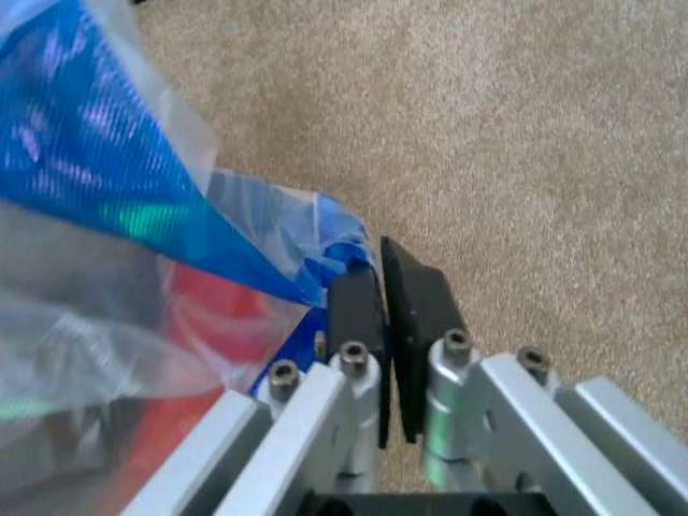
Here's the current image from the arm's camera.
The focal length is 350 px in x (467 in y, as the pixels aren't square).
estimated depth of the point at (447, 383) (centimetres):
8
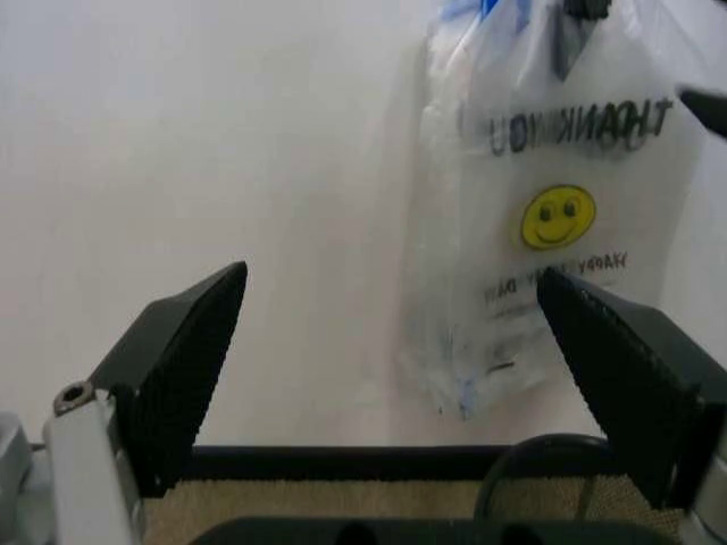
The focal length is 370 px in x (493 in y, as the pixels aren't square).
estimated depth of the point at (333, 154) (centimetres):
45
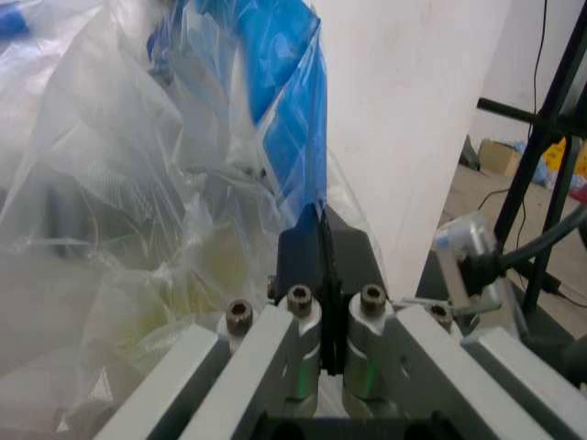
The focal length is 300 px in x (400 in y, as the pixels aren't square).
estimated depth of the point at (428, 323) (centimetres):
7
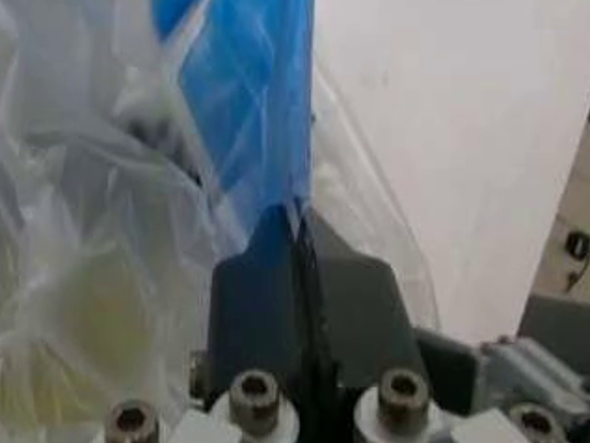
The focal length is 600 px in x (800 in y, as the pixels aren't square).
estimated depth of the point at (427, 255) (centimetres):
52
